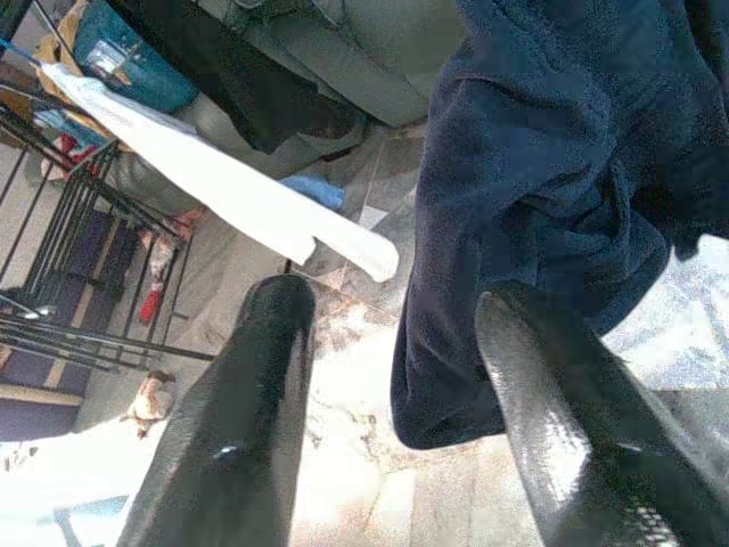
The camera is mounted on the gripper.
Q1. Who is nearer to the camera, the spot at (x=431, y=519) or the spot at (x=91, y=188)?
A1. the spot at (x=431, y=519)

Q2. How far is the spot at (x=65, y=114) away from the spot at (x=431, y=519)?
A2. 55.8 inches

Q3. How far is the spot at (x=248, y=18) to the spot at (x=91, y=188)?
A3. 35.1 inches

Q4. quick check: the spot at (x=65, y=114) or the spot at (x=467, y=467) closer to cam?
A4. the spot at (x=467, y=467)

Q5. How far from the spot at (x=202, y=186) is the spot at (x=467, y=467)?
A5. 26.5 inches

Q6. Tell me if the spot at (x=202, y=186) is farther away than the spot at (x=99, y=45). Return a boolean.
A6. false

